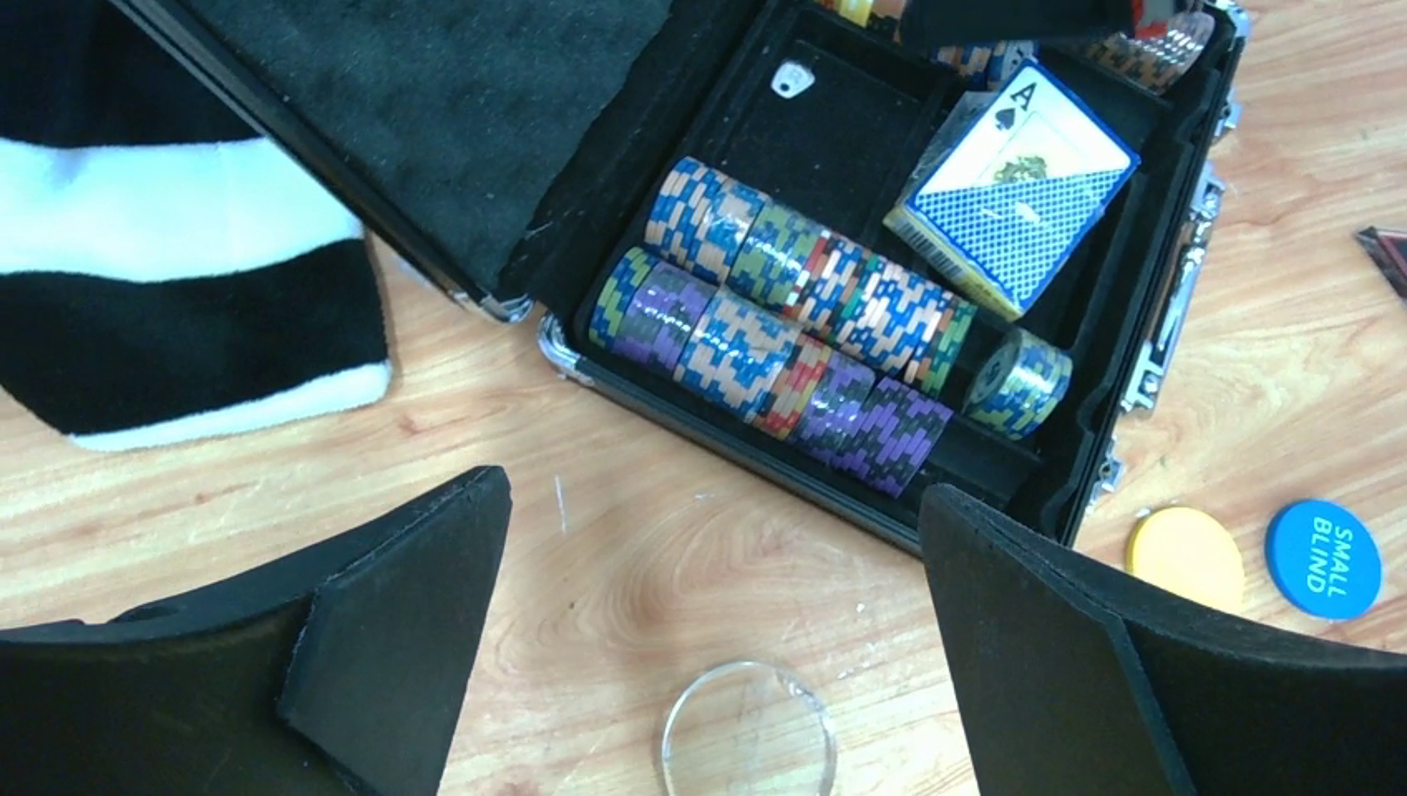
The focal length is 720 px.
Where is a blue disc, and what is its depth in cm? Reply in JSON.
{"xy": [1321, 548], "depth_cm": 30.4}
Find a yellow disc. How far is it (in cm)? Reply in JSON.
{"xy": [1185, 554], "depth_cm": 29.7}
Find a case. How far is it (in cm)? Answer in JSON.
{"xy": [495, 131], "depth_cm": 23.7}
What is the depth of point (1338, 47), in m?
0.384
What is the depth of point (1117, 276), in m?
0.298
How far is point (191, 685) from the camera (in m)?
0.061
